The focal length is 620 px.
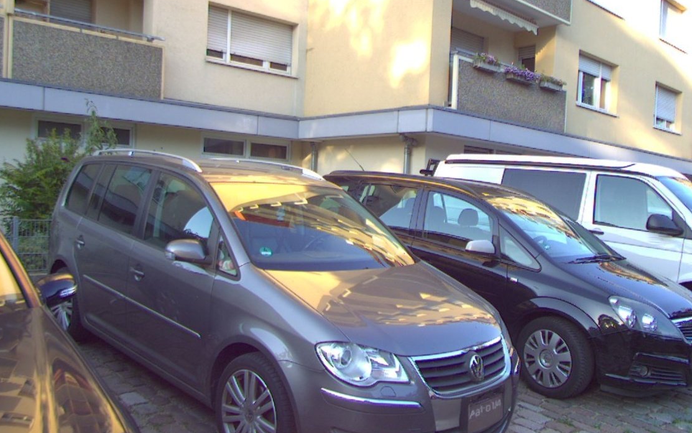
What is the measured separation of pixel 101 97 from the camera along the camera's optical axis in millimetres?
11378

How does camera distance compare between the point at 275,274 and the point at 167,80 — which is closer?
the point at 275,274

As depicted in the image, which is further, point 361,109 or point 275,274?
point 361,109

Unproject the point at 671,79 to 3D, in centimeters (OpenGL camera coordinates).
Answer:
(1063, 433, -2059)

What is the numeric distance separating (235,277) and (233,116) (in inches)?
398

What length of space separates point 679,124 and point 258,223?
21.2m

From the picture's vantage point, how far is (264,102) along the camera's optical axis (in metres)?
14.4

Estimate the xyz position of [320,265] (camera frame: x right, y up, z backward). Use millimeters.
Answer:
(-151, -275, -3577)

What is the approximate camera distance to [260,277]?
3354mm

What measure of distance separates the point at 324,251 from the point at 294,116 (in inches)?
416

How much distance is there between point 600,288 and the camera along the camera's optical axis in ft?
15.8

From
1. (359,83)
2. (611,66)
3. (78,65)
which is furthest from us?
(611,66)

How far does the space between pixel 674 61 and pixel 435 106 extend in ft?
43.6

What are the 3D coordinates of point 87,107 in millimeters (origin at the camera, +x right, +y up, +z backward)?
(-4775, 1935, -11231)

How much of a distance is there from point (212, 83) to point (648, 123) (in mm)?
13674

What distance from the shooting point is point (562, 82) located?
1483 cm

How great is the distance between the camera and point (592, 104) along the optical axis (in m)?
17.0

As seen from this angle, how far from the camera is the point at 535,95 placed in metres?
14.3

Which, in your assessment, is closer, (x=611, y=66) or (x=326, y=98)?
(x=326, y=98)

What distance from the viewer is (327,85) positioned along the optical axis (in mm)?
14575

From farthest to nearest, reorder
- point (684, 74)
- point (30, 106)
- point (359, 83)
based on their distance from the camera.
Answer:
point (684, 74)
point (359, 83)
point (30, 106)

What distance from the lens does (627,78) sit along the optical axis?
59.9 ft

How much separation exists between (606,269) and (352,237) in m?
2.09
